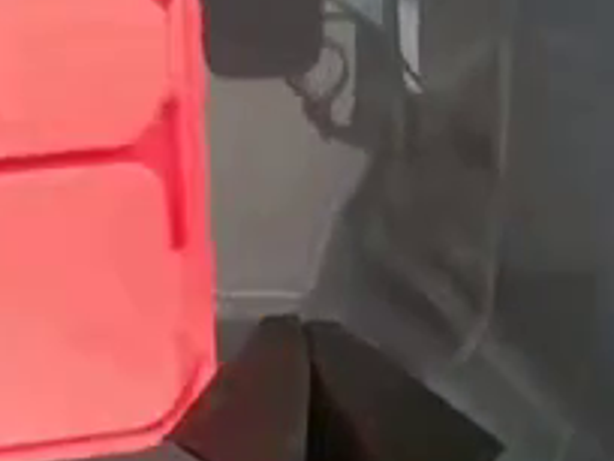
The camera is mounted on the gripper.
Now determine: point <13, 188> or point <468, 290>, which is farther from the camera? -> Point <468, 290>
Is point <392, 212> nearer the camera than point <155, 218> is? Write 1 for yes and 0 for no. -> 0
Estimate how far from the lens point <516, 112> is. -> Roughly 21.3 cm
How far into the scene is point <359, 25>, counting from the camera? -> Roughly 19.9 cm
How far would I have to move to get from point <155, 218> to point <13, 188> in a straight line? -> Roughly 1.6 cm
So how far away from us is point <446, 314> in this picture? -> Roughly 22.9 cm
